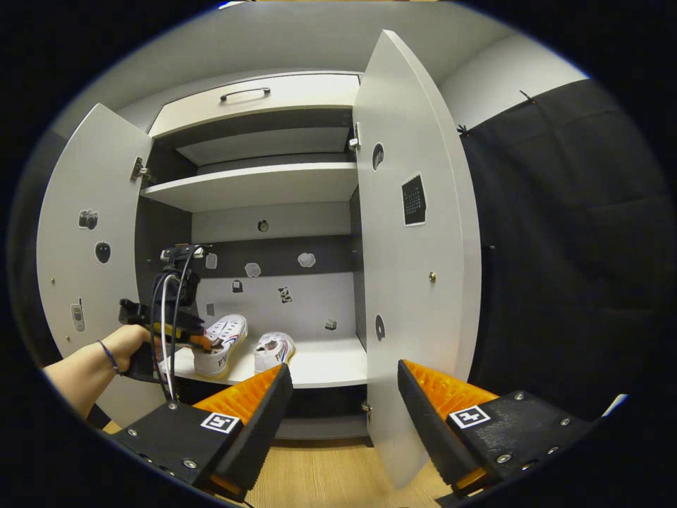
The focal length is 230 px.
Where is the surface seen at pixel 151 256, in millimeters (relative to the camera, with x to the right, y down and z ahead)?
(-453, 3, 407)

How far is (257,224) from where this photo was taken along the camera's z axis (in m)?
0.635

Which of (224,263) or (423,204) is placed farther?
(224,263)

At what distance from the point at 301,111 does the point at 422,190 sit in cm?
40.9

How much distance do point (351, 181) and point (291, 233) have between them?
257 mm

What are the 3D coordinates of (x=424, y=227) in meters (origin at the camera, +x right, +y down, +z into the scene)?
(0.065, -0.023, 0.160)

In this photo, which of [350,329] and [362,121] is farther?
[350,329]

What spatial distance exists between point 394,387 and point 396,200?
0.247m

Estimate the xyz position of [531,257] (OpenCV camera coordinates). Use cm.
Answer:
(73.6, 1.0, 62.4)

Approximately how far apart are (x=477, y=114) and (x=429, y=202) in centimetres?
175.2

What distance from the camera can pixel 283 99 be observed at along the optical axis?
1.163 ft

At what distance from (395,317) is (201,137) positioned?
2.034ft

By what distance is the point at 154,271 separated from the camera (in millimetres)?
412

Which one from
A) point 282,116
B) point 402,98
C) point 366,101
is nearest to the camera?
point 402,98

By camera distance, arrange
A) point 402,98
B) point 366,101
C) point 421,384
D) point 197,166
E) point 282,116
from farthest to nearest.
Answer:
point 197,166 > point 282,116 > point 366,101 > point 402,98 > point 421,384

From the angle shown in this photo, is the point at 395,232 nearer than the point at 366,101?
Yes

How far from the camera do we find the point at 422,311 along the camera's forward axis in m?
0.165

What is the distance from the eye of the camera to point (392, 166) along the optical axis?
0.214m

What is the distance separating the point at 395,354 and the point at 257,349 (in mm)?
322

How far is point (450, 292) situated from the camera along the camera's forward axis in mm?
127

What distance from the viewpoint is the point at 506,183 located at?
72.1 cm

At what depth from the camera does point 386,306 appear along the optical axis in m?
0.259

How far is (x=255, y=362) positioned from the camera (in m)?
0.375
